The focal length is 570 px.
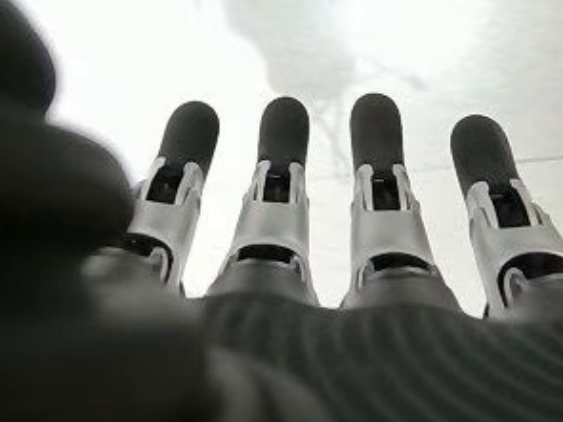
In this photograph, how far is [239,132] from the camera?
1.925ft

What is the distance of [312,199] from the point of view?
2.015 ft

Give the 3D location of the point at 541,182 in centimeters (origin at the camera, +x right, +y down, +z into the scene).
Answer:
(26.6, -3.0, 58.1)

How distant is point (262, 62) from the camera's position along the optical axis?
55.2cm

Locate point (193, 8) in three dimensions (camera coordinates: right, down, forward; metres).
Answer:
(-0.086, -0.198, 0.533)

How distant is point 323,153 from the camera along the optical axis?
1.935ft

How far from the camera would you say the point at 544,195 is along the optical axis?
0.586 metres

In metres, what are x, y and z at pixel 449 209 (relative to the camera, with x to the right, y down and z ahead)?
(0.178, -0.003, 0.605)

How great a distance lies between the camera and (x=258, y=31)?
53.8 cm

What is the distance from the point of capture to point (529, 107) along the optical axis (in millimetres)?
547

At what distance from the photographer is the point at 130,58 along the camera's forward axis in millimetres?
559

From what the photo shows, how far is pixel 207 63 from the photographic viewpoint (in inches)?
21.94
